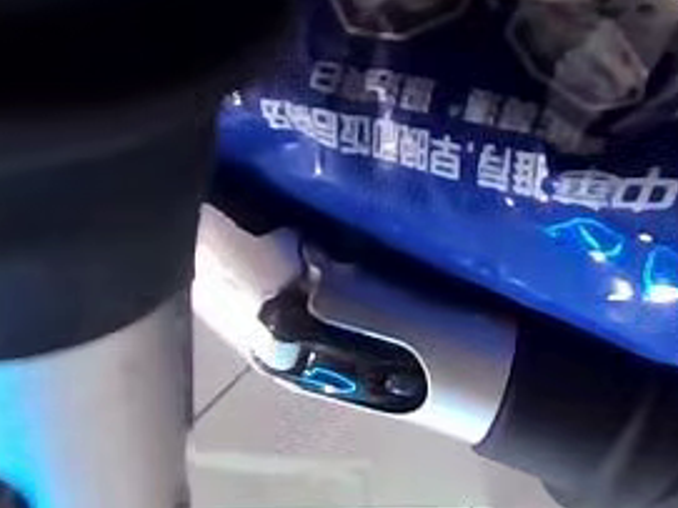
**Question:** in the picture how much farther away point column 273, row 166 is than point column 98, row 454
Give it in mm.
**Answer:** 68 millimeters

**Question:** What is the depth value of point column 579, row 123 in mm?
**Answer:** 108 millimeters

**Question:** What is the Euclidean distance between point column 384, row 341 and point column 579, row 123 in mm?
**Answer:** 53 millimeters

**Question:** At what distance from the camera does point column 384, row 341 appear in mm?
**Answer:** 137 millimeters

